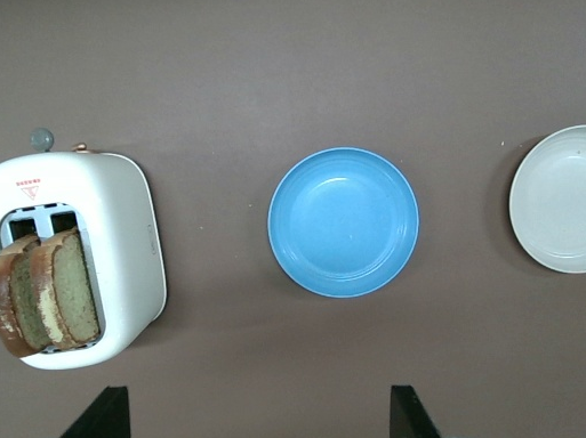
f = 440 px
Input: Is the bread slice at (58, 269)'s pixel x-coordinate less than half the image width?
Output: Yes
Input: If something struck the toaster at (46, 194) on its left as seen in the photo, would the toaster at (46, 194) move toward the edge or the middle of the frame?
Output: The middle
Input: Hooking the toaster at (46, 194) and towing it leftward across the picture would take it which way, toward the centre or away from the centre?
Output: Away from the centre
